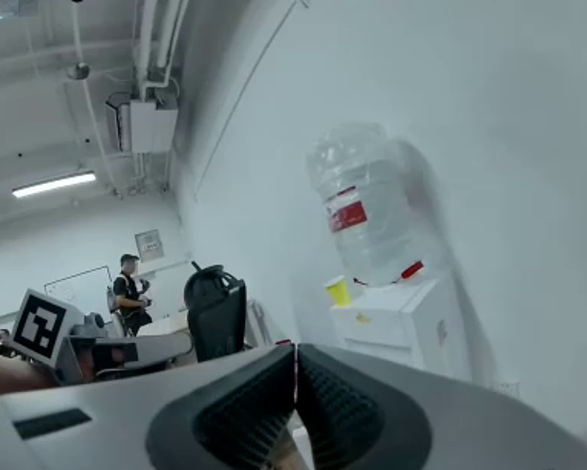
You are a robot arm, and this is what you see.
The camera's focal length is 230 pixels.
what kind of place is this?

Indoor room with white walls, like a workshop or lab

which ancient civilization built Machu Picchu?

Machu Picchu was built by the Inca in the 15th century.

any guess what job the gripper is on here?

Unclear, maybe handling a cup

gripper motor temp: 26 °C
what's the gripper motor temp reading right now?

The gripper motor temp is 26 °C.

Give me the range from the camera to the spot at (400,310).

0.49 meters

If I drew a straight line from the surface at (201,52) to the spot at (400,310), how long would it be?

2.56 meters

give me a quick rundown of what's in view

A dark two-fingered gripper points into a white-walled room with a big clear water bottle and a yellow cup on a white cabinet to the right, and a black chair, a black-and-white square marker and a person in dark clothes to the left.

